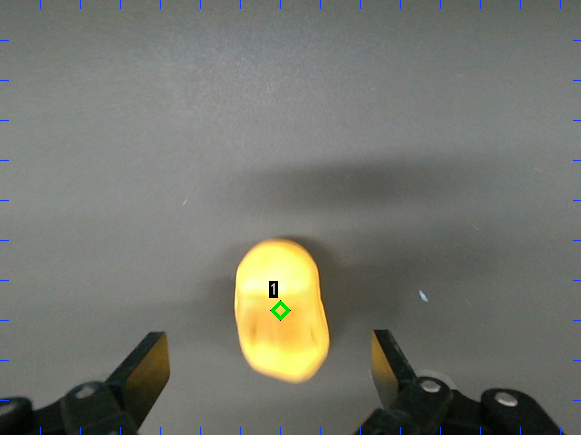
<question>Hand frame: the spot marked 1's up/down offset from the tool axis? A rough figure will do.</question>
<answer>6 mm up</answer>
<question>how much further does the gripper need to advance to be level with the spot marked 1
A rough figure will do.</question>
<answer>About 42 mm</answer>
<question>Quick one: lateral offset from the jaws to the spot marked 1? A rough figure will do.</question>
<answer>3 mm to the right</answer>
